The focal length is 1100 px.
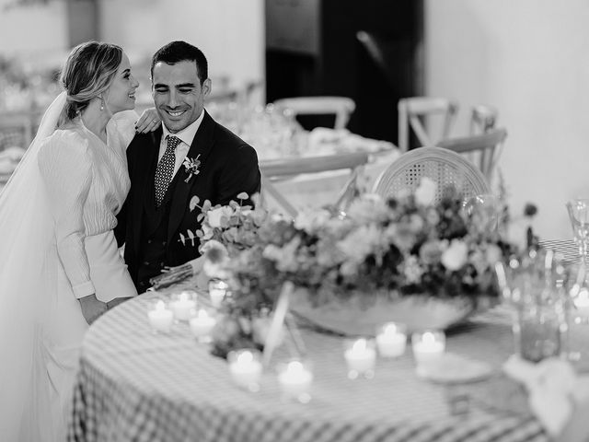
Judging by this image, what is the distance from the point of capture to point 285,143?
5.00 meters

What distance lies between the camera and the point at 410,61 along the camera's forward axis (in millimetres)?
7570

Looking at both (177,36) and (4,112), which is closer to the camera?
(4,112)

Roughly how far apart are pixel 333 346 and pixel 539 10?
5.01 m

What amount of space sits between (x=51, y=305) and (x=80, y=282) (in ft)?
0.33

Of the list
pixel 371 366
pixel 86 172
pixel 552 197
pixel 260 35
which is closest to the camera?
pixel 371 366

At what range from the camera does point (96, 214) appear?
115 inches

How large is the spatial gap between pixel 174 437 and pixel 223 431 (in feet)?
0.37

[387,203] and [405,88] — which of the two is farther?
[405,88]

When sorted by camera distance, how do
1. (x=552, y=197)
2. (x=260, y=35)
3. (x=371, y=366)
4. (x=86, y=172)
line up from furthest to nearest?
(x=260, y=35) → (x=552, y=197) → (x=86, y=172) → (x=371, y=366)

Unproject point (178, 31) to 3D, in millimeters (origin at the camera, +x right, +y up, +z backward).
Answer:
(-1045, 1697, -9828)

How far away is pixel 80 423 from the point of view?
2068 millimetres

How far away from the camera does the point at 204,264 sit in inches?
88.2

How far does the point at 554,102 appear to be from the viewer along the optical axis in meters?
6.60

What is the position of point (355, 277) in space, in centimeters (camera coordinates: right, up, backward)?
(11, -10, -198)

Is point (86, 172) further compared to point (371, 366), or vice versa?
point (86, 172)

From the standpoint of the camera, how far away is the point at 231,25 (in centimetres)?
884

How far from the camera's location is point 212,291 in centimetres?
236

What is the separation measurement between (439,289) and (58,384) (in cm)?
128

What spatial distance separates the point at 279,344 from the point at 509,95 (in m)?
5.15

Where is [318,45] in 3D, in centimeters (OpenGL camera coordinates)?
(16, 114, -714)

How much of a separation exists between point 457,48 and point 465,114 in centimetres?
44

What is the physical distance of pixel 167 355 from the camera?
2.01m
